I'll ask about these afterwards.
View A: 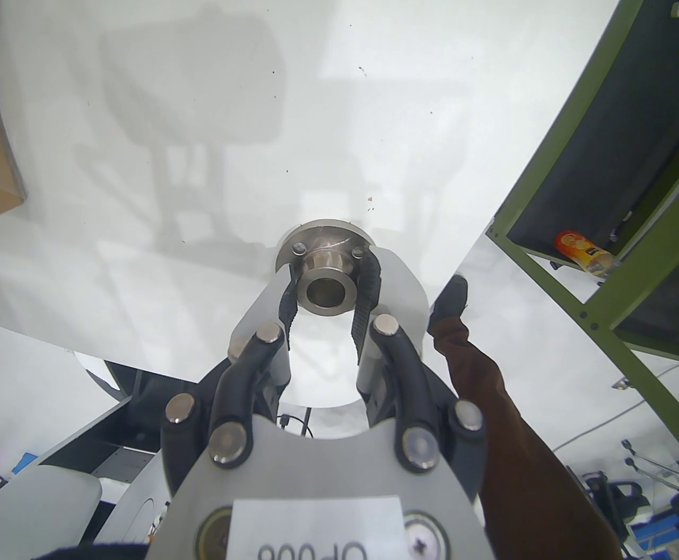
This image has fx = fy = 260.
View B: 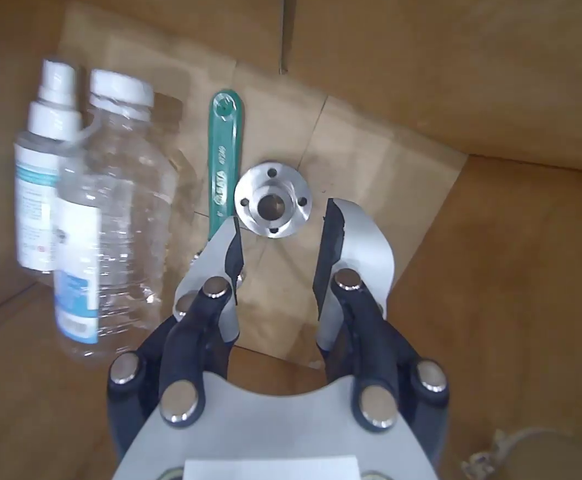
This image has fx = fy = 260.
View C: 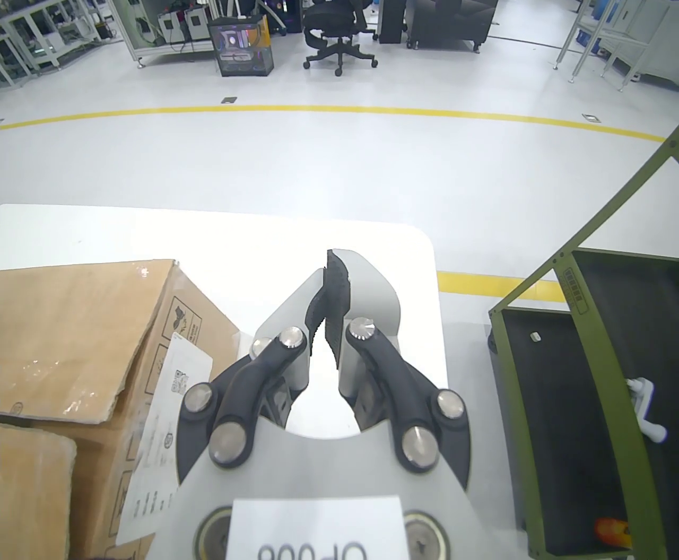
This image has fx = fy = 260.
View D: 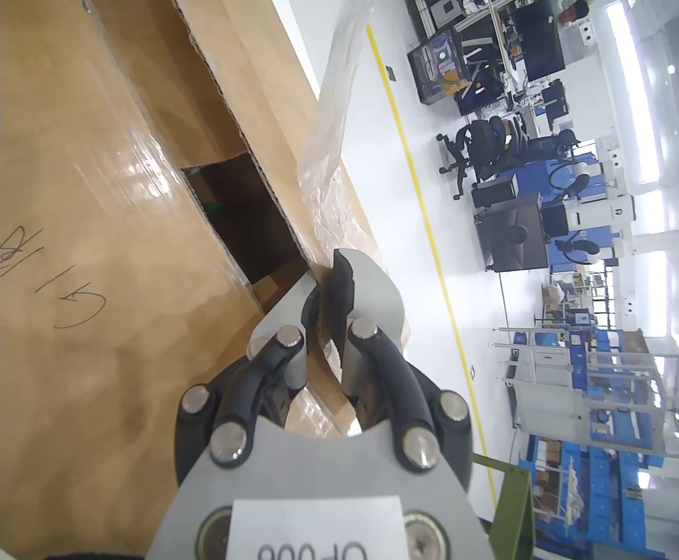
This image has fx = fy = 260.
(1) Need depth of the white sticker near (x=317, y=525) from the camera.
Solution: That's 45 mm.
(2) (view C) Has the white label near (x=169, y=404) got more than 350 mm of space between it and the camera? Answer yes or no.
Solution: No.
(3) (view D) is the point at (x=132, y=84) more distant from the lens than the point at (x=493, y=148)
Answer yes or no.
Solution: No.
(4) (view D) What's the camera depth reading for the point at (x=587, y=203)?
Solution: Somewhere near 2573 mm.
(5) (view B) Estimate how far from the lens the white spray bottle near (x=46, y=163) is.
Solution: It's about 142 mm away.
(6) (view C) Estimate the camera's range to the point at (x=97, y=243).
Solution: Roughly 448 mm from the viewpoint.
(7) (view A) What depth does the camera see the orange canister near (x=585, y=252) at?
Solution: About 550 mm.
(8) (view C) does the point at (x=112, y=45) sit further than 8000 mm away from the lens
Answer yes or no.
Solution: No.
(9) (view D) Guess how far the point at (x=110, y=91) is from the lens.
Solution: I'd say 92 mm.
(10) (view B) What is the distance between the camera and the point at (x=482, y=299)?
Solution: The depth is 142 mm.
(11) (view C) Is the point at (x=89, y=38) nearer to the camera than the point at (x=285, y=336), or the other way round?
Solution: Pretty sure it's the point at (x=285, y=336).
